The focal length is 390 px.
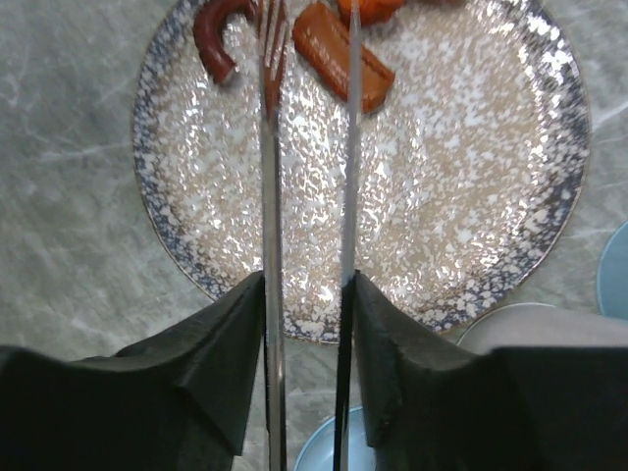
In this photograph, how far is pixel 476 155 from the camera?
0.239 metres

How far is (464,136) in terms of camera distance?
0.790 ft

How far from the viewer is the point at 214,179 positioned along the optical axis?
0.806 ft

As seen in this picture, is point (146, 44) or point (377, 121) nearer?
point (377, 121)

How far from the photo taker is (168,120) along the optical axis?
0.245 metres

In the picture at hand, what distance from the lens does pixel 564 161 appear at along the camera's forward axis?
0.746 ft

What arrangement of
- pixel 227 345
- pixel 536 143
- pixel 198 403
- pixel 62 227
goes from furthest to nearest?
pixel 62 227 > pixel 536 143 > pixel 227 345 > pixel 198 403

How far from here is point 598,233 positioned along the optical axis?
9.46 inches

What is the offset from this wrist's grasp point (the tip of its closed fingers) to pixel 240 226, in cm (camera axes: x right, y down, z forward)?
(-4.5, -2.3, 9.3)

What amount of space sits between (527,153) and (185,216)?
0.215 m

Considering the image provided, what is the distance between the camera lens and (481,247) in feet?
0.765

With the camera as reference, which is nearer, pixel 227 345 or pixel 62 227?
pixel 227 345

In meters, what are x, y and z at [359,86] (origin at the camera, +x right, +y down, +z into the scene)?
(0.023, -0.089, 0.234)

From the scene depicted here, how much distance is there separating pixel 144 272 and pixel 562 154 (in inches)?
10.68

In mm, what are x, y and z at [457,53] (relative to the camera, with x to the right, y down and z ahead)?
(87, -115, 245)

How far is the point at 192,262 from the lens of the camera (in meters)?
0.230

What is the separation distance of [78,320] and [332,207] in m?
0.182

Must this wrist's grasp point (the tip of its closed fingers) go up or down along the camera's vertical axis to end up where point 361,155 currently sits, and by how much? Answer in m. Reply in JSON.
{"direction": "up", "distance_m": 0.067}

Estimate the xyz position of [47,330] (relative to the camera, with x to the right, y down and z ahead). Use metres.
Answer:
(-0.180, 0.064, 0.251)

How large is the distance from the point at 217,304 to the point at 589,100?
10.59 inches

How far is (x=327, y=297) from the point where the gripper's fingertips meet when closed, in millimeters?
88

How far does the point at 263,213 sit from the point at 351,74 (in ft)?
0.332

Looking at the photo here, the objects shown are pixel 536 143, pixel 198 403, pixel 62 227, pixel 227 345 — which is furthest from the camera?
pixel 62 227

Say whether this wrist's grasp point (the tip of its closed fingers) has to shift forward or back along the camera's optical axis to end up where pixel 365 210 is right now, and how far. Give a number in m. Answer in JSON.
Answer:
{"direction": "forward", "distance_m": 0.091}

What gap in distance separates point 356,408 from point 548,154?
19.4 cm

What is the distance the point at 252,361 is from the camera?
124mm
